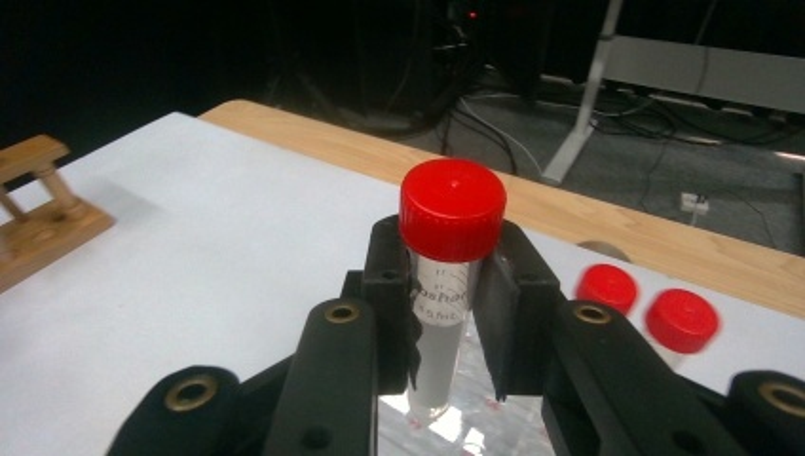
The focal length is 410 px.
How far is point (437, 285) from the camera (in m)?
0.078
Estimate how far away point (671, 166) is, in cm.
147.5
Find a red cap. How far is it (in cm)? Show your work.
Pixel: (450, 192)
Opposite edges: (401, 210), (502, 210)
Size in pixels = 502 − 401 = 101 px
True size ≈ 1.7 cm
Distance = focal length × true size / size in pixels = 410 × 1.7 / 101 = 6.9 cm
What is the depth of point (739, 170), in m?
1.441
